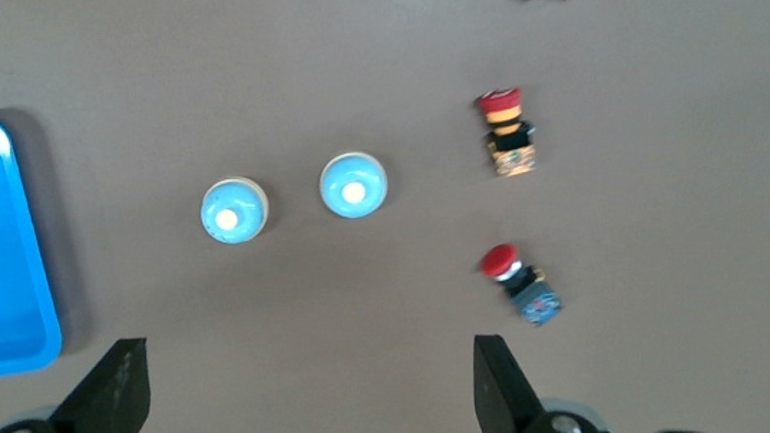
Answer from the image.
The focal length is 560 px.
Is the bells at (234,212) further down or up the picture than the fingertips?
Up.
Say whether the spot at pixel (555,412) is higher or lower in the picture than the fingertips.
Lower.
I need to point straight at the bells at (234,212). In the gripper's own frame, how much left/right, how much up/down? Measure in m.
Left by 0.090 metres and down by 0.042 metres.
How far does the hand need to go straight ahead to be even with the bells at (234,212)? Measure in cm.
34.5 centimetres.
